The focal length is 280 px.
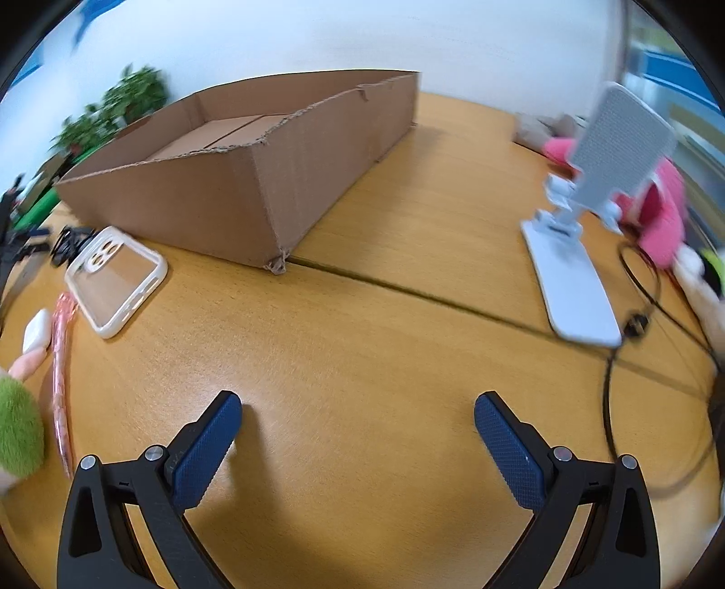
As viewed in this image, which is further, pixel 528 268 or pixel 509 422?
pixel 528 268

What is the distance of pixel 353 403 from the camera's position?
0.117 m

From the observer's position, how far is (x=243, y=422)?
0.111 meters

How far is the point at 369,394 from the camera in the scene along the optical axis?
120 mm

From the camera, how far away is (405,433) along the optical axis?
0.357ft

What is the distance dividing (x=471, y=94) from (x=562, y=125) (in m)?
0.402

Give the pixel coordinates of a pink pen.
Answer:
(61, 362)

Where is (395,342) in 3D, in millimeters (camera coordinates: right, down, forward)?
(18, 14, 135)

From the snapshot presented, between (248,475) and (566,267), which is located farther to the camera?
(566,267)

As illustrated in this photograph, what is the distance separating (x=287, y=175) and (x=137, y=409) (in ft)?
0.491

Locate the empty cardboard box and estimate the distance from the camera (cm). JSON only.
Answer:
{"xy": [254, 181], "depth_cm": 10.9}

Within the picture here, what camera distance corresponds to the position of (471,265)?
16.6 centimetres

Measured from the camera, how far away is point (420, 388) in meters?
0.121

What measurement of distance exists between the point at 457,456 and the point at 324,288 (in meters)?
0.111

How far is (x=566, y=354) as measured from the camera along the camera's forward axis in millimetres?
128

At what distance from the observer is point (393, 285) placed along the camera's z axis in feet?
0.515

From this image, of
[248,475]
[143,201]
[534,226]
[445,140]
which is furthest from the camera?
[445,140]

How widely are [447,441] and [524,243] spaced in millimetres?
160

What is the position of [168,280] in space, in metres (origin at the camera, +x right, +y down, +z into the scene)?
(-0.135, -0.023, 0.164)
